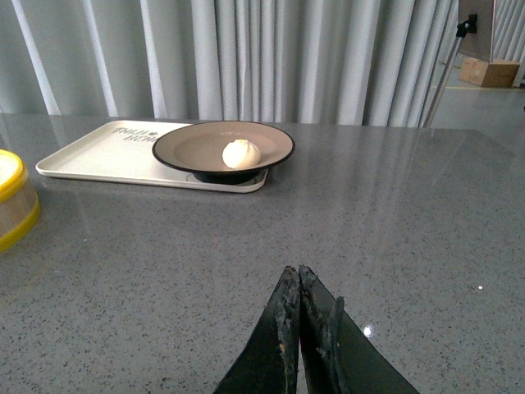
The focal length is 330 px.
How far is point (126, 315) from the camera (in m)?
0.291
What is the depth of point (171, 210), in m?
0.443
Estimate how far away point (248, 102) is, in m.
0.780
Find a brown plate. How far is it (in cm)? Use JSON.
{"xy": [192, 148], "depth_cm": 55.4}
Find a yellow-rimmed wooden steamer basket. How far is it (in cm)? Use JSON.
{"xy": [19, 199], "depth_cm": 37.6}
